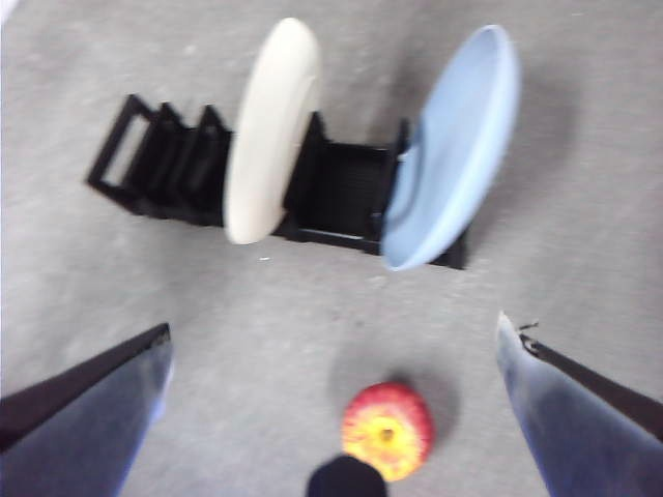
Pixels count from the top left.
Question: In the direction the fingers point, how far is the apple near (387,419) ahead of the jaws?
a. 8cm
b. 16cm
Answer: b

Question: Is the black mount near (342,181) within a radius of 20cm around the gripper fingertips?
a. No
b. Yes
Answer: a

Question: which direction should the robot hand go, and how much, to face the apple near (387,419) straight on
a. 4cm right, 17cm up
b. 4cm left, 17cm down
c. 4cm left, 17cm up
d. 4cm right, 17cm down
Answer: d

